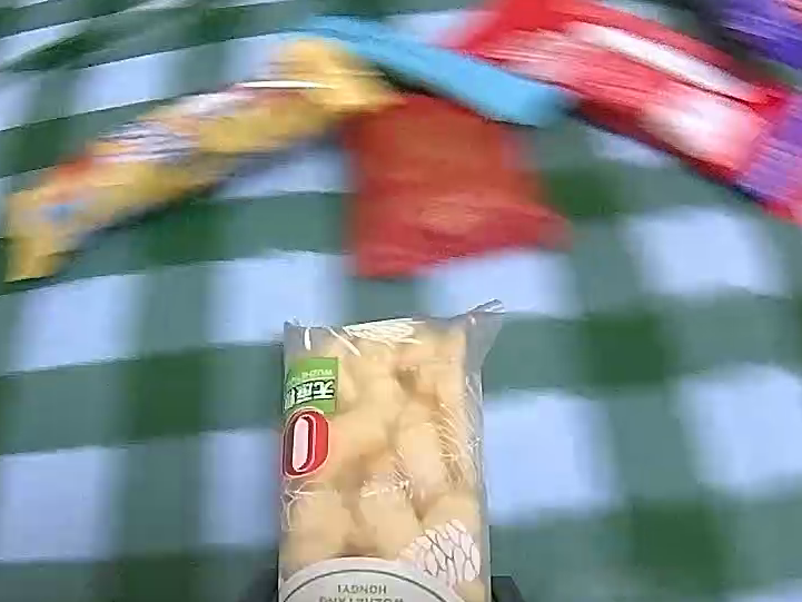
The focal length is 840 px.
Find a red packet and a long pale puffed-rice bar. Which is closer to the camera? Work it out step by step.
Red packet: at (439, 187), depth ≈ 23.7 cm
Long pale puffed-rice bar: at (379, 543), depth ≈ 12.9 cm
Comparison: 12.9 < 23.7
Answer: long pale puffed-rice bar
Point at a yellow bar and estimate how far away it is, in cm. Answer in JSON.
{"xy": [184, 154], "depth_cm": 23.9}
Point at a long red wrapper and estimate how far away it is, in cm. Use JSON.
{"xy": [662, 97], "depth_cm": 24.9}
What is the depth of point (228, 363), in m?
0.217
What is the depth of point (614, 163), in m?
0.246
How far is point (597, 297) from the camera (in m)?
0.218
